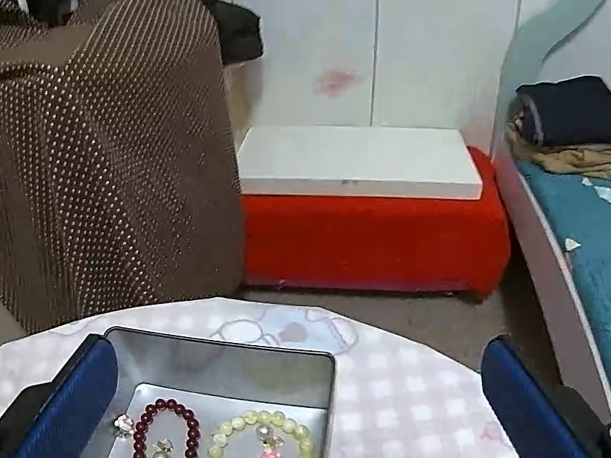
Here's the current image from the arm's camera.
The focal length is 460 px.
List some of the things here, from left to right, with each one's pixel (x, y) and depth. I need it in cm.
- red fabric box: [343, 243], 113.6 cm
- white rectangular box: [356, 161], 114.9 cm

